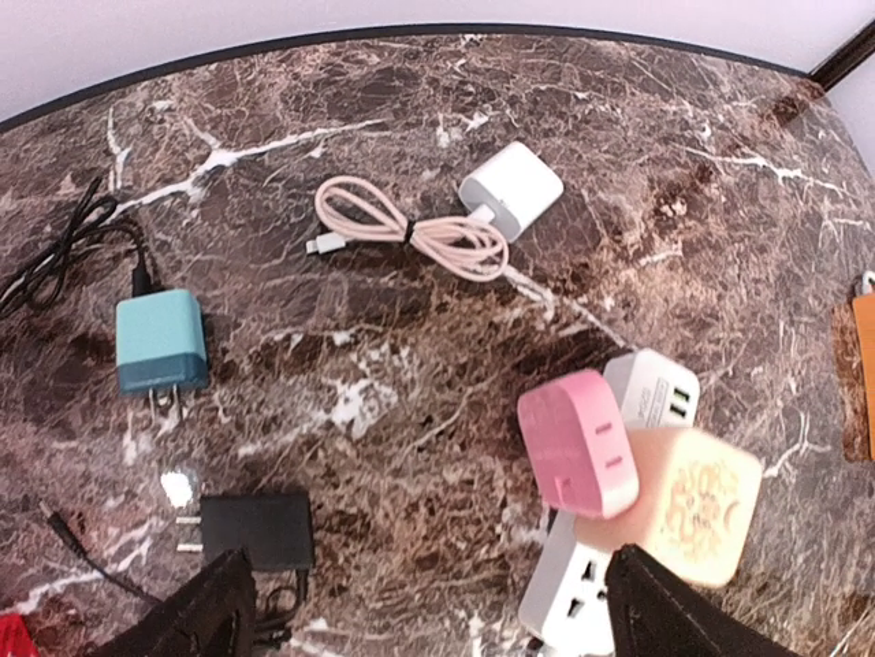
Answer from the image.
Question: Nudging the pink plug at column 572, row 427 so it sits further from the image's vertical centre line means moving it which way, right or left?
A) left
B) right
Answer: B)

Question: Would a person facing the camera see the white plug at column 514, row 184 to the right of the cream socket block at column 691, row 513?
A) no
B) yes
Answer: B)

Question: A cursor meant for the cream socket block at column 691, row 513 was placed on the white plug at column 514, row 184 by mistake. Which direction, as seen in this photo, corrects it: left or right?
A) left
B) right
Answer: B)

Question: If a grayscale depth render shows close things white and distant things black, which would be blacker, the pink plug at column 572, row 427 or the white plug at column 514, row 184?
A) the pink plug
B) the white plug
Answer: B)

